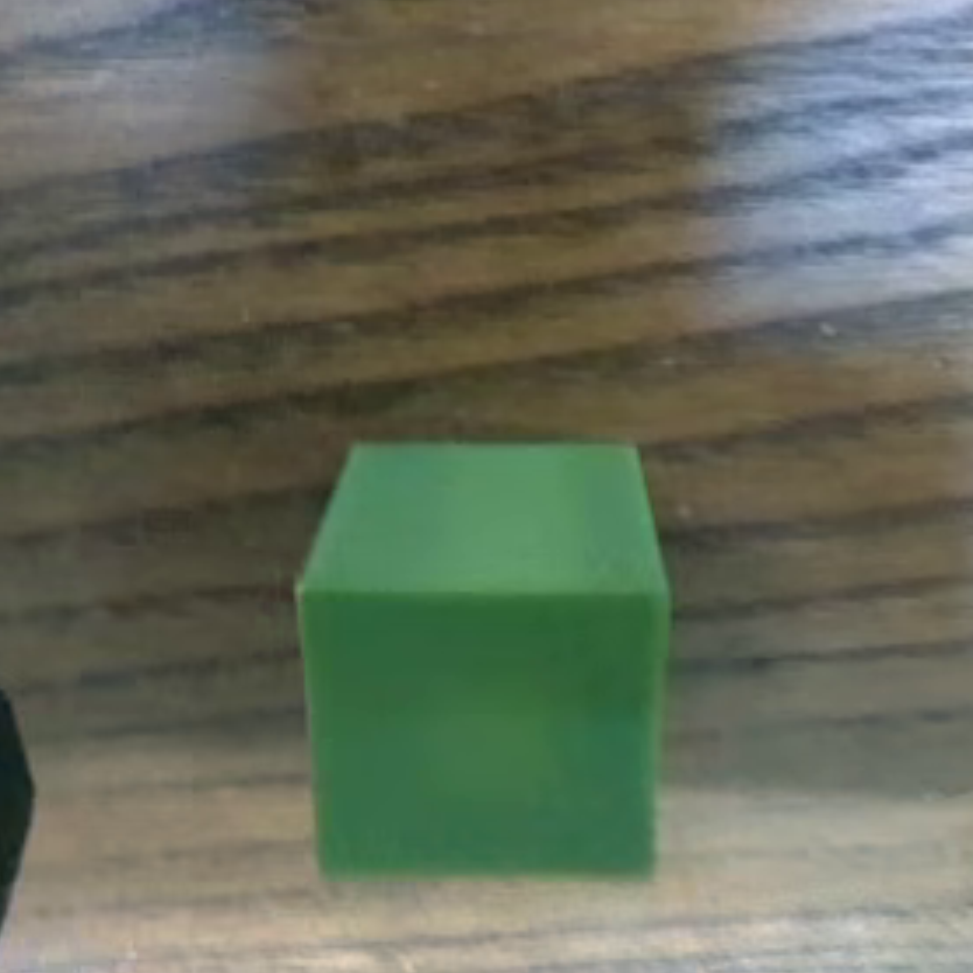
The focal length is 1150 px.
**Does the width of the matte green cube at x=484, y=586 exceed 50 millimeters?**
nope

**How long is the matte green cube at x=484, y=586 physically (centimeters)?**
about 3.5 centimeters

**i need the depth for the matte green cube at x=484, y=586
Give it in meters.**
about 0.079 meters

